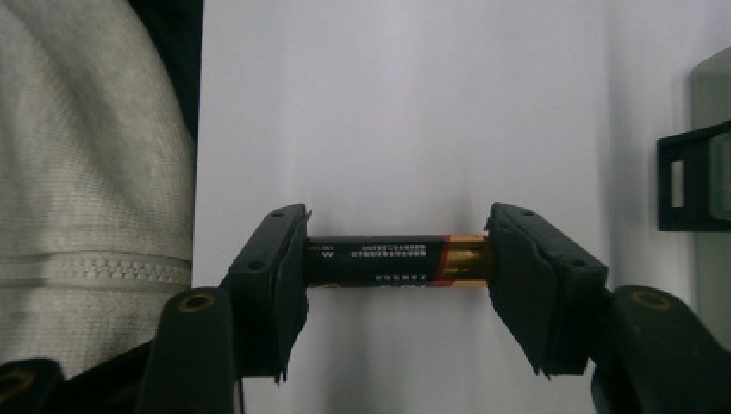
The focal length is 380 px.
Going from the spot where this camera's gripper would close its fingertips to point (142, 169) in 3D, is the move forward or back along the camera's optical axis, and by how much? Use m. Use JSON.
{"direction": "forward", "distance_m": 0.038}

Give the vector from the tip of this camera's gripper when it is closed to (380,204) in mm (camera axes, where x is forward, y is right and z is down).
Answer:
(4, -4, -7)

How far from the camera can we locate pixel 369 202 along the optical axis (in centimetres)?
11.6

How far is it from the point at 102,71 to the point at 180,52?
1.71 inches

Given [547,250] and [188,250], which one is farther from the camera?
[188,250]

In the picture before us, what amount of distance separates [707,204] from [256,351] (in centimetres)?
11.2

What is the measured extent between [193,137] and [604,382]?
0.563 ft

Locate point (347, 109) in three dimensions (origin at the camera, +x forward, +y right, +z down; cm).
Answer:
(11.8, -0.5, -3.1)

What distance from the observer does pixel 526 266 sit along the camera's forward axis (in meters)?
0.07

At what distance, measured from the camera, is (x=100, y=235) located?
126 millimetres

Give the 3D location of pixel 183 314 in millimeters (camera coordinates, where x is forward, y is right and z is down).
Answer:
(62, -30, 18)

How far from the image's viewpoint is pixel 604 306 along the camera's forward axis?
0.07m

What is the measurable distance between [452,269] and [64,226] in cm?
12.8

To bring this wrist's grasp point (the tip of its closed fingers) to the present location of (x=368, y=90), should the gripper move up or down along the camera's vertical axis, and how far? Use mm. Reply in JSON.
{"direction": "up", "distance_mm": 43}

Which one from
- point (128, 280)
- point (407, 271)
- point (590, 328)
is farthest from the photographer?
point (128, 280)

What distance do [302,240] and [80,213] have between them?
9.2 centimetres

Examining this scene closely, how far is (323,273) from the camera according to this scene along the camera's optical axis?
0.299ft

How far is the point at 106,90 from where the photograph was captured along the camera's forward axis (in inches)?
6.60

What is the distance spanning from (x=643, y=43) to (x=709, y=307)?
3.27 inches

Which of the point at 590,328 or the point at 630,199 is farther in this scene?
the point at 630,199

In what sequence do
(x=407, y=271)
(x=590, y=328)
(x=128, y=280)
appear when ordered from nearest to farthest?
1. (x=590, y=328)
2. (x=407, y=271)
3. (x=128, y=280)

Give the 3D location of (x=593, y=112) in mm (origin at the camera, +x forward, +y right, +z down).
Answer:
(116, 71, -29)

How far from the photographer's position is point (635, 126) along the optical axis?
11.5cm

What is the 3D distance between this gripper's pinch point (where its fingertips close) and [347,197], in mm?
18

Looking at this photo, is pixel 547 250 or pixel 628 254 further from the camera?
pixel 628 254

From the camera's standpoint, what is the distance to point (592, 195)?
4.51 inches

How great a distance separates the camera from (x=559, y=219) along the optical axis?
0.12 metres
